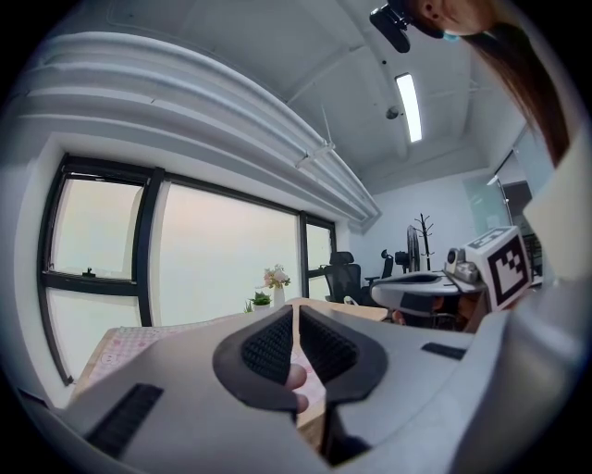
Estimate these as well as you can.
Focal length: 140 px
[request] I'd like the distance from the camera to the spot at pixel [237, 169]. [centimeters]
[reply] ~103.3 centimeters
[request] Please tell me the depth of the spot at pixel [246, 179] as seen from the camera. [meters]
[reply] ~1.119 meters
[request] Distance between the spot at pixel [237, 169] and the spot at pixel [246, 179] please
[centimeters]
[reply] ~11.4 centimeters
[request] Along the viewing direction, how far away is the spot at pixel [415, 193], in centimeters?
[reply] ~242.9 centimeters
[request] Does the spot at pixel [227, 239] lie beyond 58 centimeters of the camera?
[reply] yes
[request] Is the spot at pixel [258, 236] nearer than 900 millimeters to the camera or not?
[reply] no
